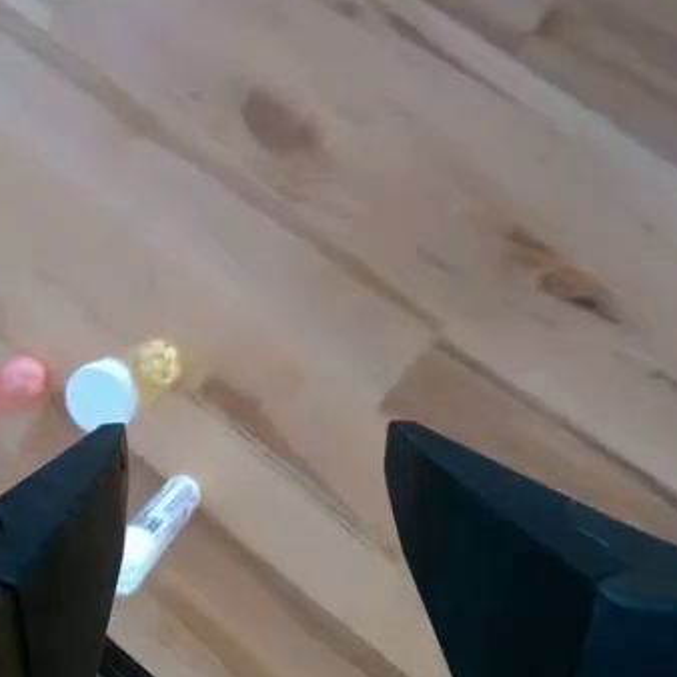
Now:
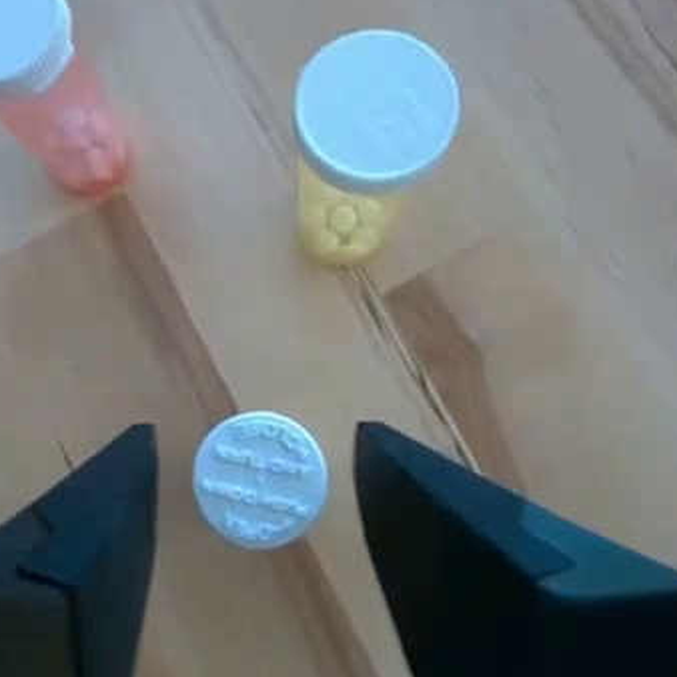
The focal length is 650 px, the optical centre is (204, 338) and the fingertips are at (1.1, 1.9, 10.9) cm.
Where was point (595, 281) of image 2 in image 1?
[296, 341]
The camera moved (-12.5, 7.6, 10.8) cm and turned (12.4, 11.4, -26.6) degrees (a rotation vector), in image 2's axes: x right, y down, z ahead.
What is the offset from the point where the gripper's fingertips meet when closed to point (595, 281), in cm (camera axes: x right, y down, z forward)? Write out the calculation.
Match in image 1: (296, 341)
Lens distortion: small
Corrected for the turn = (296, 341) rotated by (-12.4, -11.4, 26.6) degrees = (127, 491)
Disparity in x = 127 - 595 = -468 px
Pixels from centre = 127 - 204 = -77 px
Depth = (focal length * move right - pixels from centre * move ahead) / disparity = (650 * (-12.5) - (-77) * 10.8) / (-468) = (-8125 - (-831.6)) / (-468) = -7293.4 / (-468) = 15.6 cm
Right of the camera = (x - centre x) * depth / focal length = (595 - 204) * 15.6 / 650 = 9.4 cm
Down from the camera = (y - centre y) * depth / focal length = (281 - 338) * 15.6 / 650 = -1.4 cm
From the fingertips = (right, down, depth) - fingertips = (9.4, -1.4, 15.6) - (1.1, 1.9, 10.9) = (8.3, -3.3, 4.7) cm
Between the fingers? no
